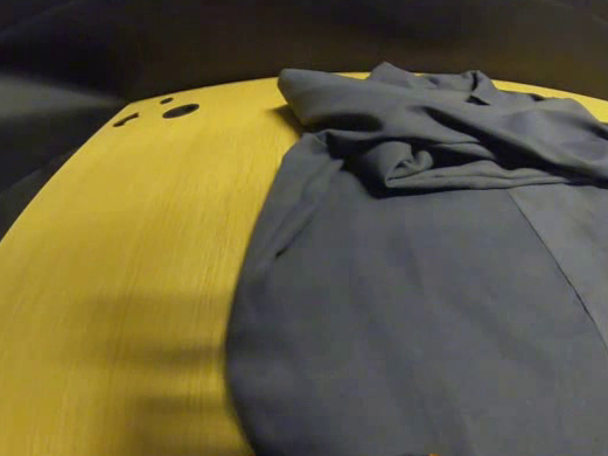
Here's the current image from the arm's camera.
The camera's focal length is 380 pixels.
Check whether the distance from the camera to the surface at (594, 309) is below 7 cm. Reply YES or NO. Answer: NO
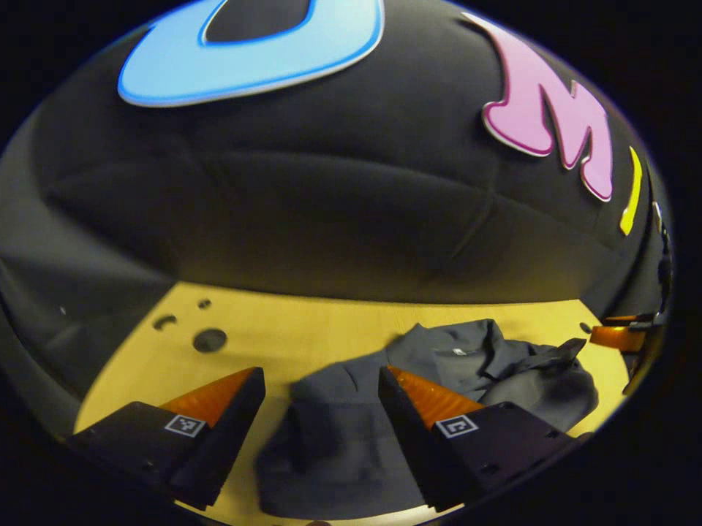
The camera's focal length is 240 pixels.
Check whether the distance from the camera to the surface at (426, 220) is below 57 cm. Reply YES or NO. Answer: YES
